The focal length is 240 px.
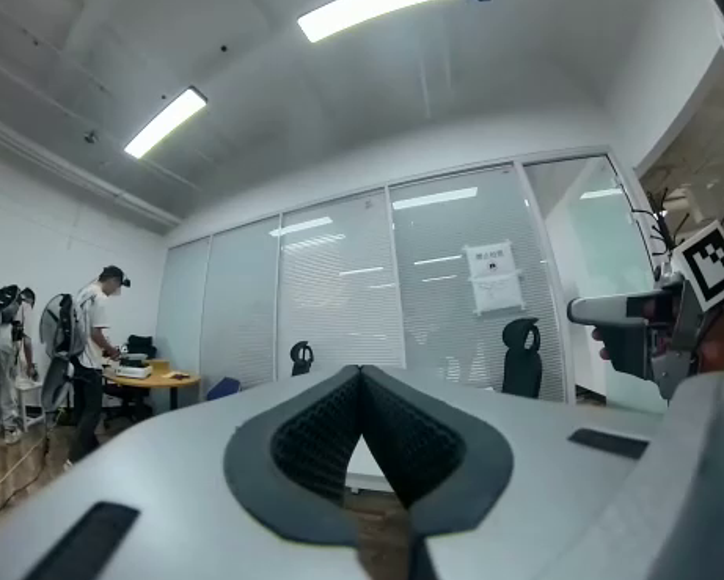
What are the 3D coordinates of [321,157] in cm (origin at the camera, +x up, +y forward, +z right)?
(136.7, 219.5, -43.2)

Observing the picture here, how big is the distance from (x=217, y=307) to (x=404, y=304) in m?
1.983

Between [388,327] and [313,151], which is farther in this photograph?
[313,151]

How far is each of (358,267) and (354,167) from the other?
3.266ft

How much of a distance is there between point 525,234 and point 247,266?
250.9 centimetres

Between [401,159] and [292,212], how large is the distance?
3.834 ft

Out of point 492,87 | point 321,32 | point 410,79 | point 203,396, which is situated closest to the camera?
point 321,32

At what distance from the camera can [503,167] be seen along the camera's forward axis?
5.174 feet

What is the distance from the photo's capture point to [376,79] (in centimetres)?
186.5

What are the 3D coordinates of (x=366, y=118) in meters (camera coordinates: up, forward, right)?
(1.797, 2.087, 0.053)

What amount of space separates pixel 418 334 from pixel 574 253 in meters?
1.298

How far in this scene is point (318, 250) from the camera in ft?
6.659

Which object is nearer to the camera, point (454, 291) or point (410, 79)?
point (454, 291)

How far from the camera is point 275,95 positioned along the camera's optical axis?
1.982 m

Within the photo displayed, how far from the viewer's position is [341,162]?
2094mm

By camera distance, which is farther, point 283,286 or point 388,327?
point 283,286

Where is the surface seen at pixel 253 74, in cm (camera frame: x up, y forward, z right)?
(219.6, 170.7, -115.4)

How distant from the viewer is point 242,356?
2.143 metres

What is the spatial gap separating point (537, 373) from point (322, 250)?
5.662ft

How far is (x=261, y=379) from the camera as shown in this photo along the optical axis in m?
2.030

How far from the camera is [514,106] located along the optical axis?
156.2cm

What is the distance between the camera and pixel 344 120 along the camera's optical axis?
7.154ft

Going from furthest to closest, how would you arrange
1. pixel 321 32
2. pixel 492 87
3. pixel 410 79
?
pixel 410 79
pixel 492 87
pixel 321 32
